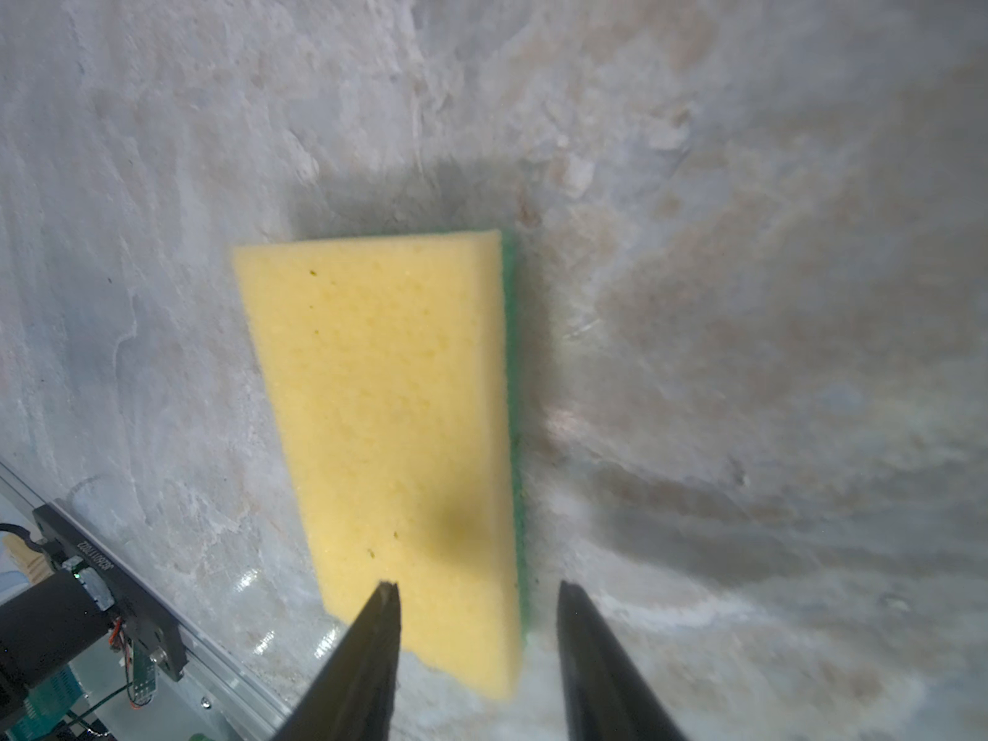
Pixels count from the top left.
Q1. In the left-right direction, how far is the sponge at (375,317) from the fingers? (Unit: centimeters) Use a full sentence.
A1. The horizontal offset in the image from the tool tip to the sponge at (375,317) is 2.0 centimeters left.

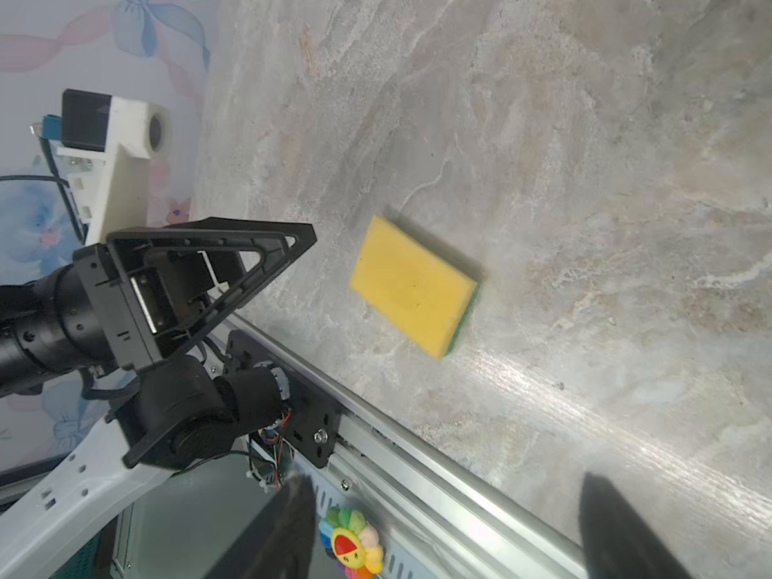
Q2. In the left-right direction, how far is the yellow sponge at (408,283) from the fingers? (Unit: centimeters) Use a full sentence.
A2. The horizontal offset in the image from the tool tip to the yellow sponge at (408,283) is 2.9 centimeters left.

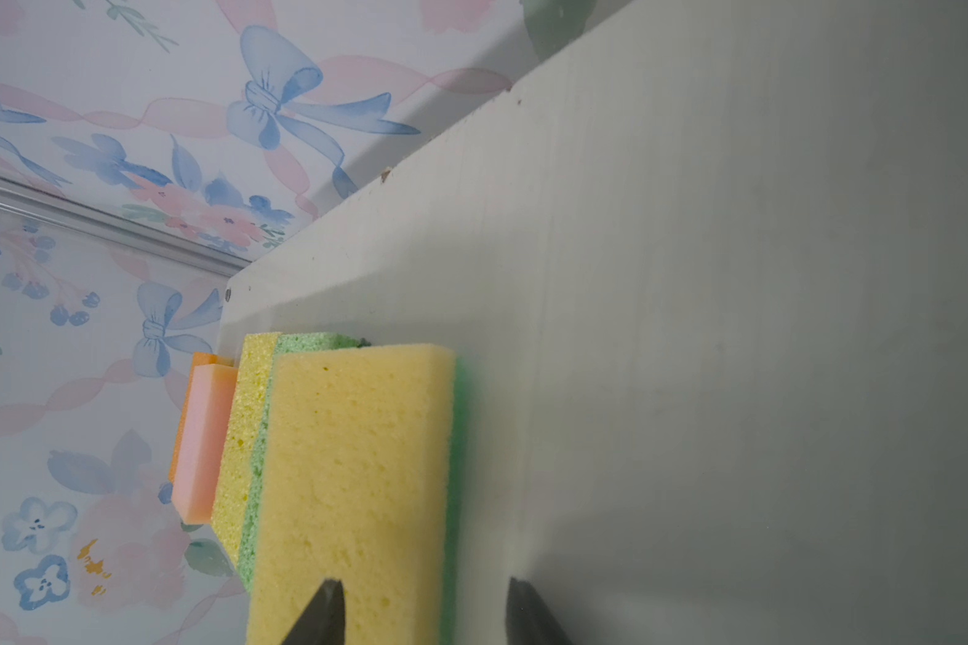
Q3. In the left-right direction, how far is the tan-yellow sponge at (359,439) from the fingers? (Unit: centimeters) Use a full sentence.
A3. The horizontal offset in the image from the tool tip to the tan-yellow sponge at (359,439) is 1.7 centimeters left.

